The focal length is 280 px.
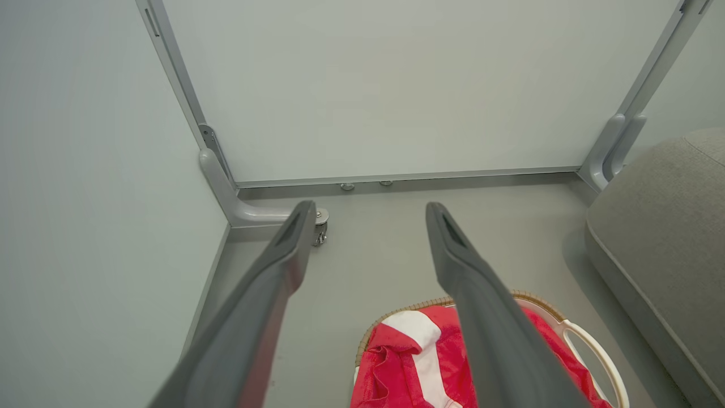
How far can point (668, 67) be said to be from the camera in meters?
0.57

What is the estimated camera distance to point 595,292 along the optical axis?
1.806 ft

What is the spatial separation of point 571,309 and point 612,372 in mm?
253

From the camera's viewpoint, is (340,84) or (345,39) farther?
(340,84)

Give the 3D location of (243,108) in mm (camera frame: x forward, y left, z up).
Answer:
(545, 235, 174)

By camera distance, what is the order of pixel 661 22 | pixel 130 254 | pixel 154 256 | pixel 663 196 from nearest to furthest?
pixel 130 254
pixel 154 256
pixel 663 196
pixel 661 22

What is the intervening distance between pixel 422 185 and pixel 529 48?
0.40 m

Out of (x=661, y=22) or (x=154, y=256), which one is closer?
(x=154, y=256)

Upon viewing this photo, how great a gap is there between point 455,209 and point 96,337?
2.250 ft

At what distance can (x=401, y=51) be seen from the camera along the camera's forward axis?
0.51 meters

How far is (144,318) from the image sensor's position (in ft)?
1.04

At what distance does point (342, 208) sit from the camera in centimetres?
71.5

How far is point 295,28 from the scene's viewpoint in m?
0.46

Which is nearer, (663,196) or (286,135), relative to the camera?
(663,196)

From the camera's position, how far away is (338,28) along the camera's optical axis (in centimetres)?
46.8

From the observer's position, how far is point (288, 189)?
30.03 inches

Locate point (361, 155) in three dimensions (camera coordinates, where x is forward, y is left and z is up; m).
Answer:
(0.648, 0.002, 0.095)

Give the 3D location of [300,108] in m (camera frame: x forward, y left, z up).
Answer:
(0.557, 0.125, 0.177)

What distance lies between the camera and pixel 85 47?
0.822ft

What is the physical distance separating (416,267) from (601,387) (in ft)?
1.16

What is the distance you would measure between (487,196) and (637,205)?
0.34 metres

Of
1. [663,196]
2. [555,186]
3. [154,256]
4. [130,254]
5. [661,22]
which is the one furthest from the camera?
[555,186]

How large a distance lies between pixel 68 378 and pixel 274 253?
0.987 feet
